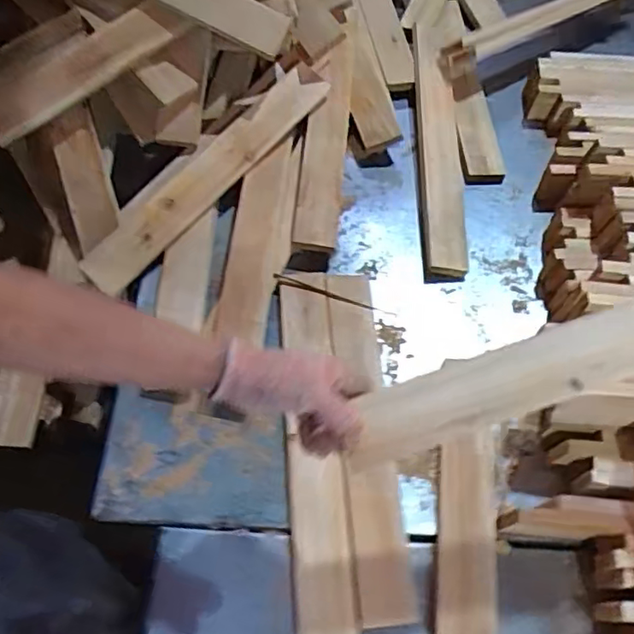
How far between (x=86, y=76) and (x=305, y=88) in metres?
0.359

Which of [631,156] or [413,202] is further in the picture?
[413,202]

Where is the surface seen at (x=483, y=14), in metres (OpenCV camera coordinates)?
(0.346, -0.629, 1.244)

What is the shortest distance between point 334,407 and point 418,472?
29.7cm

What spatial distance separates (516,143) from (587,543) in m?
0.713

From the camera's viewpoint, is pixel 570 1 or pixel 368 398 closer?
pixel 368 398

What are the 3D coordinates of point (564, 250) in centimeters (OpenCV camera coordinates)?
(37.3, -10.0, 90.1)

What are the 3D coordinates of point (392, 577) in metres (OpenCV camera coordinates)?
(0.087, 0.301, 0.688)

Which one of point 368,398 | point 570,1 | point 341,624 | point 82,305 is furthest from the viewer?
point 570,1

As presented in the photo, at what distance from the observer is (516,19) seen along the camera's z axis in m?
1.104

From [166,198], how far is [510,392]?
617mm

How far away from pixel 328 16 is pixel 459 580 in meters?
0.873

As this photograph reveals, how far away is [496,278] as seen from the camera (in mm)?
946

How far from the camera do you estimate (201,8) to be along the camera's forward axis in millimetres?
926

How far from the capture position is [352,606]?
2.234ft

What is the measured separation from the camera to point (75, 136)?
974 millimetres

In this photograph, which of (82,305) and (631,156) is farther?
(631,156)

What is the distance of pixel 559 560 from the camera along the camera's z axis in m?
0.745

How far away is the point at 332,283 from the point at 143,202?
12.87 inches

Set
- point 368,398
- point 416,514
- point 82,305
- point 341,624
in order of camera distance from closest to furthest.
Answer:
point 82,305
point 368,398
point 341,624
point 416,514

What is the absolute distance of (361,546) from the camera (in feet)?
2.326

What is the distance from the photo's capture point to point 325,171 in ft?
3.096

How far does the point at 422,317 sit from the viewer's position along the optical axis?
90.0 centimetres
